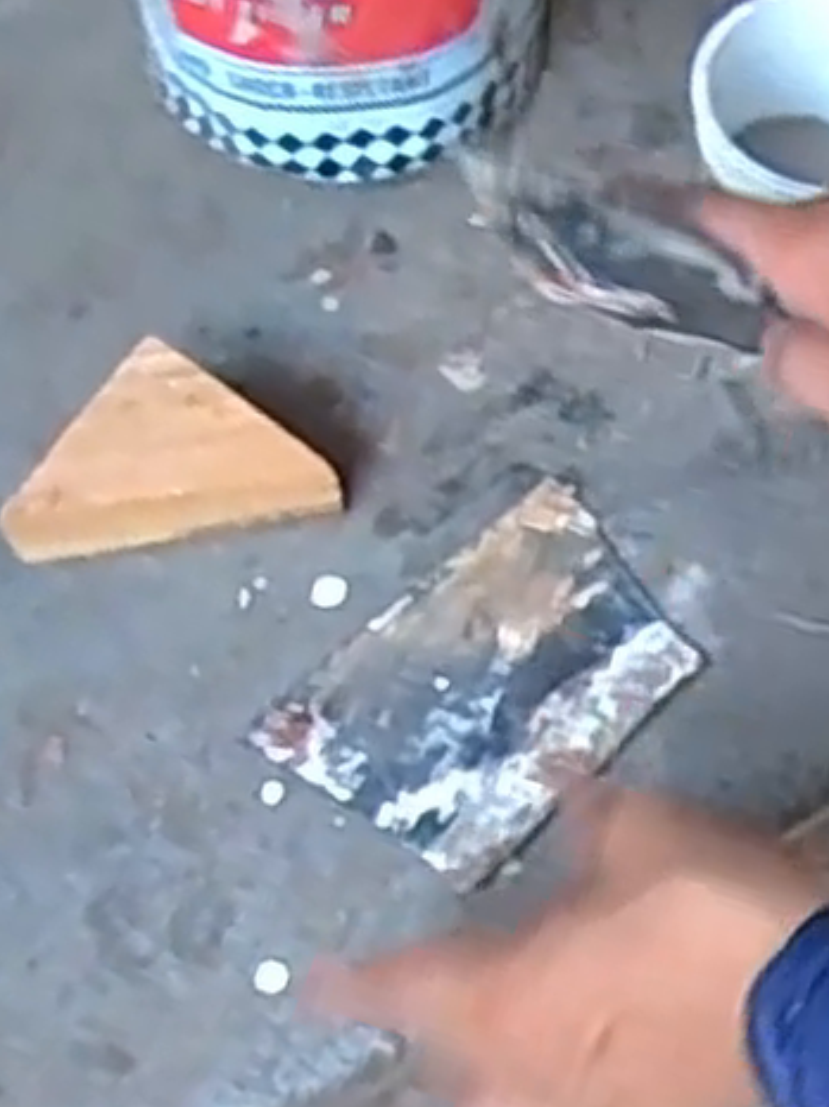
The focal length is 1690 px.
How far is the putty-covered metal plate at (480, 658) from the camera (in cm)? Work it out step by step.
Endpoints: (269, 764), (581, 494)
Physical span ≈ 14.6 cm
Span in the image = sqrt((581 - 269)^2 + (764 - 494)^2) = 413 px
Depth = focal length * physical span / span in the image = 1690 * 14.6 / 413 = 59.7 cm
